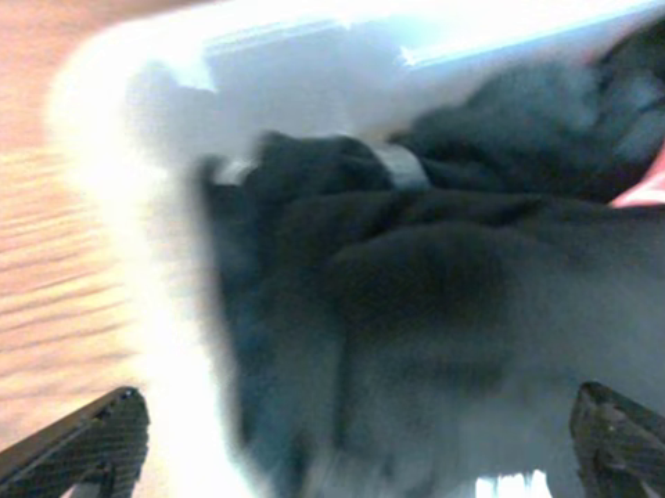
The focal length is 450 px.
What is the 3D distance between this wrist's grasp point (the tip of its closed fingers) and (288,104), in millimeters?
194

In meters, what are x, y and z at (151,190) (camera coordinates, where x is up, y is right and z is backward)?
(0.031, -0.096, -0.244)

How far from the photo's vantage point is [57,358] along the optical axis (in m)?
0.241

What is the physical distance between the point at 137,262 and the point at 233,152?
0.256ft

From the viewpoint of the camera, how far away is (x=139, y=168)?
0.243 meters

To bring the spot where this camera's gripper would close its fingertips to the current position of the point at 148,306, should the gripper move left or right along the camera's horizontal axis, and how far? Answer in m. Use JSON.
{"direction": "left", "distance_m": 0.102}

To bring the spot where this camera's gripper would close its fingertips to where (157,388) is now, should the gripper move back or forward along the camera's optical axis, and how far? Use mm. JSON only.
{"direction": "forward", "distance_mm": 153}

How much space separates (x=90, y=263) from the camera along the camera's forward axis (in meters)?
0.242

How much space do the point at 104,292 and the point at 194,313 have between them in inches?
1.88

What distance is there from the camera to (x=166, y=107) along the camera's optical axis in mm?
243

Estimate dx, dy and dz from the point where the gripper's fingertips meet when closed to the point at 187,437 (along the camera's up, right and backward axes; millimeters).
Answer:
(-71, -83, -156)

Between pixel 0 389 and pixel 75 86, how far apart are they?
0.162 m

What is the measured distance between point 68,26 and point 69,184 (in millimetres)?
81

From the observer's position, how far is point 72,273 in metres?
0.241

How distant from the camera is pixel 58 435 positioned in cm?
7.3

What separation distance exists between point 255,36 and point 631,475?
25.0cm

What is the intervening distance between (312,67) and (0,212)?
0.590 ft

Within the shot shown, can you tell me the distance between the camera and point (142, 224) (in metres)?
0.244

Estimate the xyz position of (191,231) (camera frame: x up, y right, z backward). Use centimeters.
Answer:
(0.9, -7.6, -24.7)

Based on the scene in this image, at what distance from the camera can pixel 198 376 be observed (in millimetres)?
251

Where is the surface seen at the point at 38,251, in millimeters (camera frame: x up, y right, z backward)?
(-1, -153, -238)

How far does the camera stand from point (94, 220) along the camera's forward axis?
0.241 m
